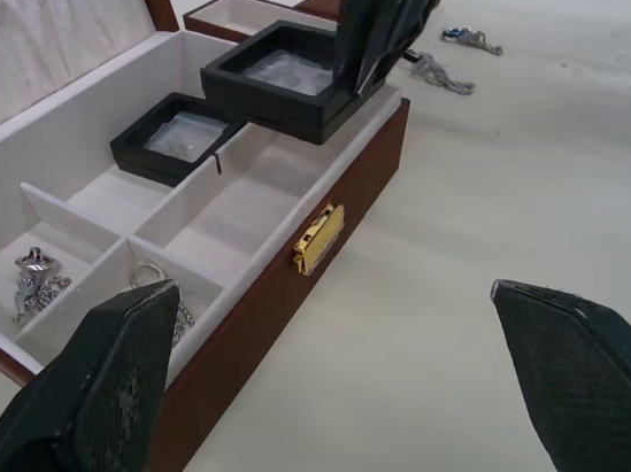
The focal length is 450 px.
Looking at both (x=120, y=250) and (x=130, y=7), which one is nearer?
(x=120, y=250)

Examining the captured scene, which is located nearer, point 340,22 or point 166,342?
point 166,342

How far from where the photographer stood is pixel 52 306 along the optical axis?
0.627 feet

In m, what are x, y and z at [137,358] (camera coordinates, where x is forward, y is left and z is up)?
(0.073, 0.030, -0.020)

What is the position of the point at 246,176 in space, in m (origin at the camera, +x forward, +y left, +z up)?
(0.282, 0.043, 0.037)

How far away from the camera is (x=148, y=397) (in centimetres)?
7.8

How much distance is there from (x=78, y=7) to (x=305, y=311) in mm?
228

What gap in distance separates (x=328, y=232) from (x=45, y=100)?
0.184 m

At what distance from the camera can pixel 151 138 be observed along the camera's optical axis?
0.979ft

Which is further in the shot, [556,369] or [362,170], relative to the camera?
[362,170]

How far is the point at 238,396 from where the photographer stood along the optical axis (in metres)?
0.193

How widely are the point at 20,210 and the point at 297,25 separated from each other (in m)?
0.181

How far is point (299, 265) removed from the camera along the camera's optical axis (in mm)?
187

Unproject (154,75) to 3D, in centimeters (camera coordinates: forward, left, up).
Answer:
(29.9, 10.7, 10.7)

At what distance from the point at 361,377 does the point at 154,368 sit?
0.132 metres

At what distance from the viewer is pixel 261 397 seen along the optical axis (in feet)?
0.632

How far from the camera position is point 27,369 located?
13.7 cm

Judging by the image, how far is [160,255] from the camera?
0.683ft

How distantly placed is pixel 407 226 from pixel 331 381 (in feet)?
0.341

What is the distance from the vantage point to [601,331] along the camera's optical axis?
0.070m

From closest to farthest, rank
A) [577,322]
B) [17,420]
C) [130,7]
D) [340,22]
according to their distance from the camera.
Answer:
[17,420] → [577,322] → [340,22] → [130,7]

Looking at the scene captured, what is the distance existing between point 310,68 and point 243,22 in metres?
0.214

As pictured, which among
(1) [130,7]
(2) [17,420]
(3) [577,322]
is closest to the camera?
(2) [17,420]
